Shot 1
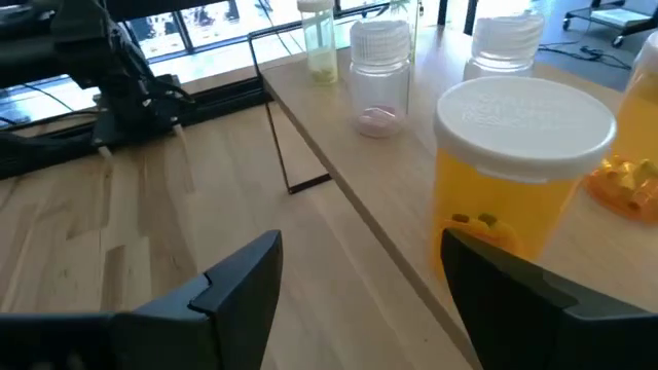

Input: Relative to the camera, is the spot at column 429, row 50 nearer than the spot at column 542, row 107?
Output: No
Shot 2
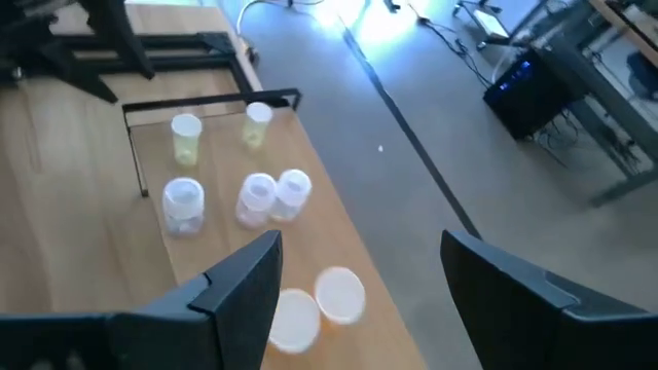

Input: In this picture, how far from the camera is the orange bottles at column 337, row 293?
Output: 279 millimeters
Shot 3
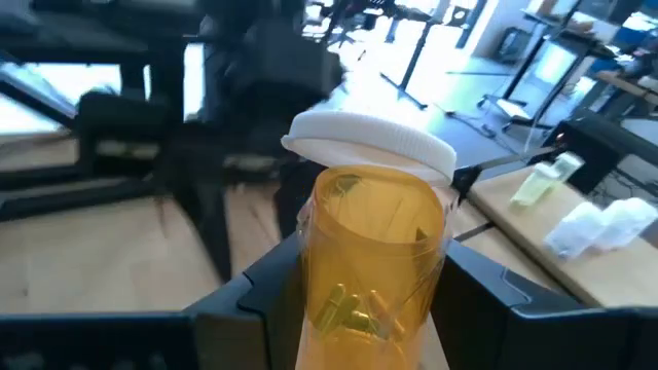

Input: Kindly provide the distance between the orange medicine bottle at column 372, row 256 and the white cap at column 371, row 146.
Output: 28 millimeters
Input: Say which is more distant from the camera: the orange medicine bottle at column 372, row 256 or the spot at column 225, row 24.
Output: The spot at column 225, row 24
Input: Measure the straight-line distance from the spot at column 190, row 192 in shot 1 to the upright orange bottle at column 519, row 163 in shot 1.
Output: 399 millimeters
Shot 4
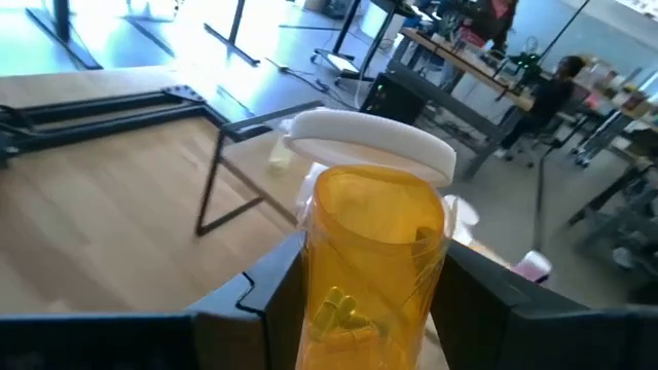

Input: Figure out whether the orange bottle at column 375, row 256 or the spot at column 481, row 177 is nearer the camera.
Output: The orange bottle at column 375, row 256
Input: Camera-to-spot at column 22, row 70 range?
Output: 1811 millimeters
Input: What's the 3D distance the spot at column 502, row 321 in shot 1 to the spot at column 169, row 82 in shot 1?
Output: 640 millimeters
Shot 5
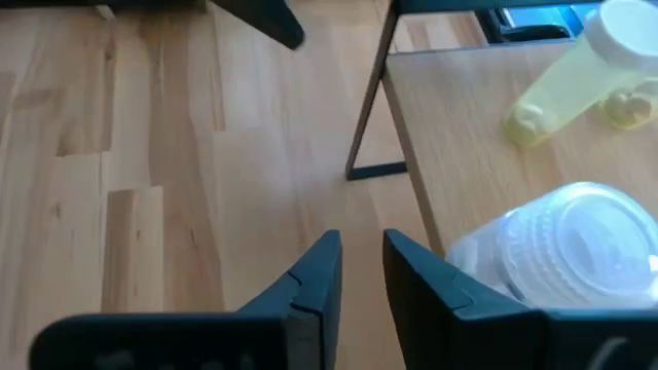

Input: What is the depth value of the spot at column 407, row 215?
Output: 296 millimeters
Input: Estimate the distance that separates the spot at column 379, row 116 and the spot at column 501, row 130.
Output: 179 millimeters
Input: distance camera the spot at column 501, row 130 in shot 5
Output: 162 millimeters
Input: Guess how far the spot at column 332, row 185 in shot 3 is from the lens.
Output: 92 millimeters
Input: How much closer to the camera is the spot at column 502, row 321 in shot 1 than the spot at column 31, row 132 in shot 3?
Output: 417 millimeters
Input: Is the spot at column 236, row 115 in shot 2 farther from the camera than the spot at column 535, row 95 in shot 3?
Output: No
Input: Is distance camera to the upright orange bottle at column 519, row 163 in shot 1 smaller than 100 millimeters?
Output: Yes
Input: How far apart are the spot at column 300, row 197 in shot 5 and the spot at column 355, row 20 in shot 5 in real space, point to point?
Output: 224 millimeters
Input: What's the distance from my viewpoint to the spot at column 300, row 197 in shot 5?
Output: 292 millimeters
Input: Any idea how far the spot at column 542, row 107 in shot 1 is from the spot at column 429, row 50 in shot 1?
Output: 236 millimeters
